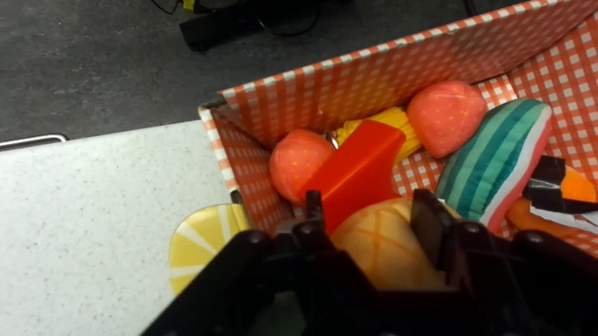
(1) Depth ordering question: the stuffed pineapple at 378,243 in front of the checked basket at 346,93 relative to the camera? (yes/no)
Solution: yes
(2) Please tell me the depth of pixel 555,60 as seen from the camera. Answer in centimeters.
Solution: 25.0 centimeters or so.
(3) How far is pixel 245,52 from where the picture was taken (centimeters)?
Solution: 115.3 centimeters from the camera.
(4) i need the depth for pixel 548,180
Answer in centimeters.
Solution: 23.9 centimeters or so.
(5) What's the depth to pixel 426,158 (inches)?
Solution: Estimated at 10.9 inches.
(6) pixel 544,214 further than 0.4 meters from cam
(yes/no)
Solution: no
